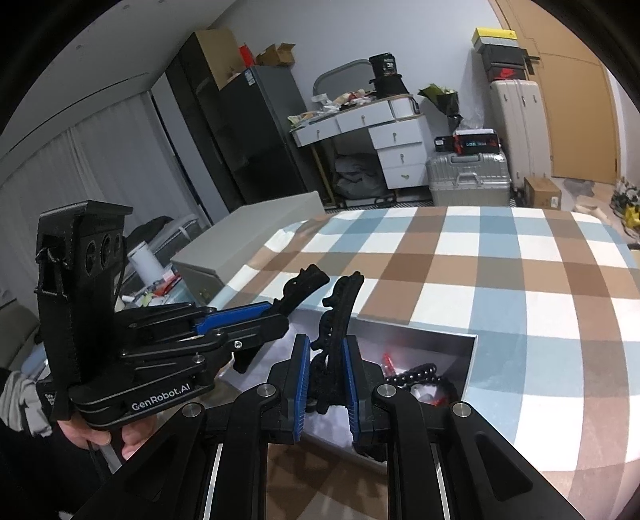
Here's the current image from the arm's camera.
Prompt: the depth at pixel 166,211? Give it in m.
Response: Depth: 2.785 m.

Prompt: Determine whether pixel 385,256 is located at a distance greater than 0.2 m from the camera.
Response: Yes

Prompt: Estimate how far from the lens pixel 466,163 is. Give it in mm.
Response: Its depth is about 1054 mm.

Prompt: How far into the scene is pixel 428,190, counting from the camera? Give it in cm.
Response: Close to 152.9 cm.

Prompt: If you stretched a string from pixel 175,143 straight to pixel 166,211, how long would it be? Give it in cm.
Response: About 92.1 cm apart.

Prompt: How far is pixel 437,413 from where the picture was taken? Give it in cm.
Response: The depth is 6.2 cm.

